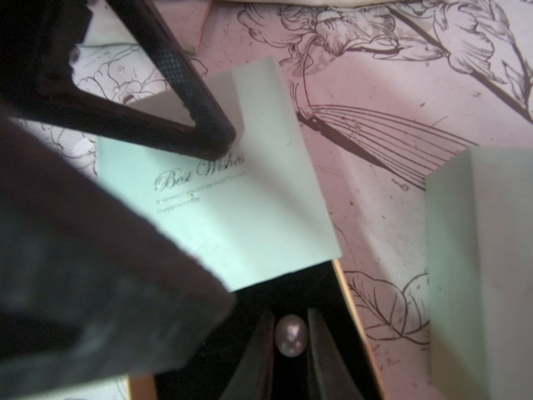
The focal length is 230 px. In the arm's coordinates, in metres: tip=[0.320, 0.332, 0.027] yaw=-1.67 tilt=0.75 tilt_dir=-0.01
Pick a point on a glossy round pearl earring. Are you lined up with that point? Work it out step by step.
Glossy round pearl earring: pixel (290, 335)
Where the gripper would land, going straight down: (291, 324)
Offset right in the picture ≈ 0.000 m
Offset up in the picture ≈ -0.001 m
Picture right, in the arm's axes = (cos(yaw), sin(yaw)) = (cos(-1.67), sin(-1.67)) = (-0.099, -0.995)
Picture up, in the arm's axes = (-sin(yaw), cos(yaw)) = (0.995, -0.099)
Move = offset right × picture right + offset up × picture up = 0.000 × (-0.099, -0.995) + (-0.001) × (0.995, -0.099) = (-0.001, 0.000) m
Goal = tip + move = (0.320, 0.332) + (-0.001, 0.000) = (0.319, 0.332) m
Distance to move = √((-0.001)² + 0.000²) = 0.001 m
Lined up (within 0.02 m)? 0.001 < 0.02, so yes
